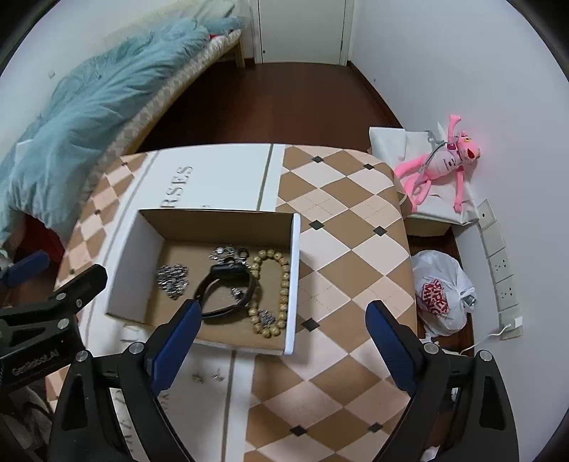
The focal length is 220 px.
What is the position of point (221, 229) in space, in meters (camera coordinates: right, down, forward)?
(-0.065, -0.014, 0.228)

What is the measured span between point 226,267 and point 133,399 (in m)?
0.171

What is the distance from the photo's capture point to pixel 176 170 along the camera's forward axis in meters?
0.325

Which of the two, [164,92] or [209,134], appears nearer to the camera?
[164,92]

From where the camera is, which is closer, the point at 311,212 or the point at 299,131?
the point at 311,212

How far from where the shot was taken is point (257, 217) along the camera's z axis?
0.203m

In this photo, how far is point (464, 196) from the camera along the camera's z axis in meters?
0.547

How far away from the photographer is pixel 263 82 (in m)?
1.395

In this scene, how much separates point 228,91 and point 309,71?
30.92 inches

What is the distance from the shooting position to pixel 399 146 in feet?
2.305

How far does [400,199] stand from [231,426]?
1.455 ft

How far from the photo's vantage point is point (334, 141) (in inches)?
40.28

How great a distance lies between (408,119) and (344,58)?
1.389 meters

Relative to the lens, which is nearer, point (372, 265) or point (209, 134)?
point (372, 265)

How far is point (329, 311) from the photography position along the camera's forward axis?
222mm

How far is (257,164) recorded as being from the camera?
1.056 feet

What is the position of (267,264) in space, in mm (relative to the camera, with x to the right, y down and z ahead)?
(-17, 25, 246)

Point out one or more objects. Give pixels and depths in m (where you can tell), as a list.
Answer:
- plastic bag [441, 291]: 0.468 m
- wooden bead bracelet [282, 295]
- pink plush toy [441, 167]: 0.569 m
- black band [227, 276]
- diamond-pattern cloth [348, 227]: 0.268 m
